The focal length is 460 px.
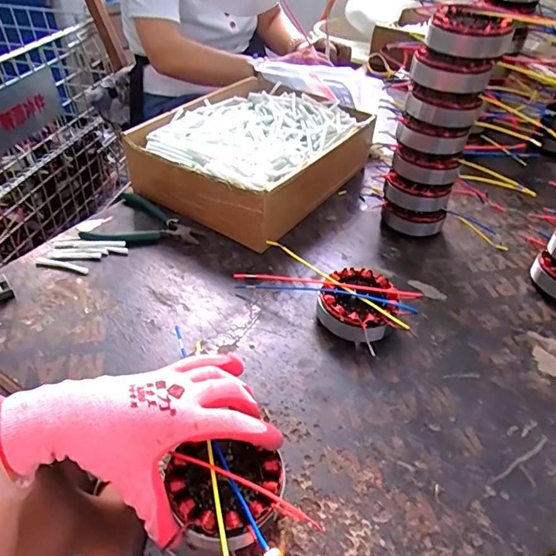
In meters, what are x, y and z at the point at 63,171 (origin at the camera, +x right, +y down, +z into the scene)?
(-0.584, -0.290, 1.243)

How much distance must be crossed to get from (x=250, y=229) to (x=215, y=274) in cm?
7.9

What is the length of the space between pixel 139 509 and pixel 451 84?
1.647 feet

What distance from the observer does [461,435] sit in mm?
409

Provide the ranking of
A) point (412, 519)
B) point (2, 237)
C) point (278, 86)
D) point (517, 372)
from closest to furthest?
point (412, 519) < point (517, 372) < point (278, 86) < point (2, 237)

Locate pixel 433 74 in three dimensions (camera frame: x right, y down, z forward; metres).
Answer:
(0.171, -0.225, 0.502)

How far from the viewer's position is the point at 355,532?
34.5 centimetres

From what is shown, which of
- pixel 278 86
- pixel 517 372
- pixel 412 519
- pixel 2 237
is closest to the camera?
pixel 412 519

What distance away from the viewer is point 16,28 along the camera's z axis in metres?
1.367

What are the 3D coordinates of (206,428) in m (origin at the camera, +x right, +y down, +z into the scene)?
(-0.050, 0.106, 0.320)

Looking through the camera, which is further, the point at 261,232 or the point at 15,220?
the point at 15,220

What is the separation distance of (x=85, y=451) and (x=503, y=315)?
0.457m

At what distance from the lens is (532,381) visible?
0.458 meters

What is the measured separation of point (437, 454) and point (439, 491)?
0.106 ft

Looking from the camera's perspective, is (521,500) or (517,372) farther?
(517,372)

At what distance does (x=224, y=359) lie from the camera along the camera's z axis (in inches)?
15.16

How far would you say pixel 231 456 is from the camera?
38.2 cm

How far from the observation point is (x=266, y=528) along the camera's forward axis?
33.7cm

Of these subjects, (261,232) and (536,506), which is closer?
(536,506)

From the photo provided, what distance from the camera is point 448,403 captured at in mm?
433

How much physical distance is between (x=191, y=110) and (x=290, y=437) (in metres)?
0.509

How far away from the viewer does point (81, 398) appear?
0.298 m

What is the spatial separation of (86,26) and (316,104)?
80.7 cm
